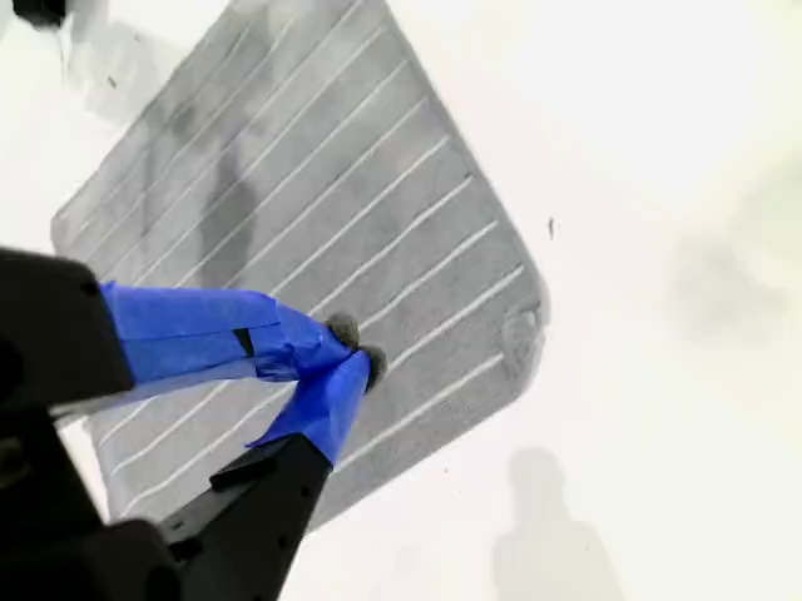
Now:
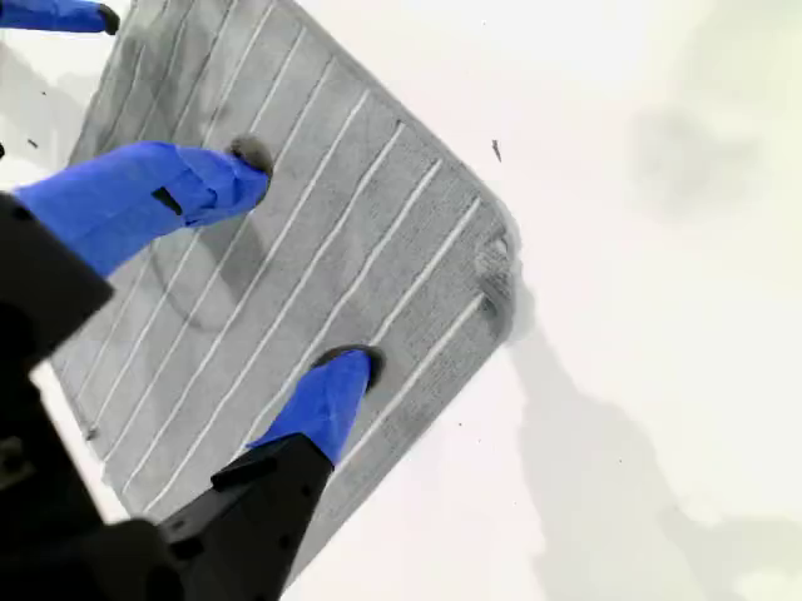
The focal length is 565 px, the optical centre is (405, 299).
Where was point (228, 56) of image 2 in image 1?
[325, 64]
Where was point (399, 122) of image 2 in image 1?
[468, 174]
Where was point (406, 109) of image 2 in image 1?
[478, 165]
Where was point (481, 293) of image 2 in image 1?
[500, 355]
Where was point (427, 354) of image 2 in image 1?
[433, 395]
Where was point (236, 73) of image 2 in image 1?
[328, 81]
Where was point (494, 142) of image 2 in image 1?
[550, 220]
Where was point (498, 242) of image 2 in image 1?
[529, 313]
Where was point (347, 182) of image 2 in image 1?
[404, 214]
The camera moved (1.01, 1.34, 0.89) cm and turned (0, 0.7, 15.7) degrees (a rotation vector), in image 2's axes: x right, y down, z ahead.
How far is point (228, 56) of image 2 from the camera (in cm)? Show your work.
Match in image 1: (325, 64)
Lens distortion: small
Corrected for the turn = (325, 64) rotated by (0, -0.7, -15.7) degrees = (257, 95)
Disparity in y = 95 - 56 = 39 px
Pixels from centre = 95 - 299 = -204 px
Depth = (focal length * move down - pixels from centre * move ahead) / disparity = (565 * 1.34 - (-204) * 0.89) / 39 = (757.1 - (-181.56)) / 39 = 938.66 / 39 = 24.1 cm
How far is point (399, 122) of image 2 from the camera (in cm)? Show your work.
Match in image 1: (468, 174)
Lens distortion: small
Corrected for the turn = (468, 174) rotated by (0, -0.7, -15.7) degrees = (425, 163)
Disparity in y = 163 - 122 = 41 px
Pixels from centre = 163 - 299 = -136 px
Depth = (focal length * move down - pixels from centre * move ahead) / disparity = (565 * 1.34 - (-136) * 0.89) / 41 = (757.1 - (-121.04)) / 41 = 878.14 / 41 = 21.4 cm
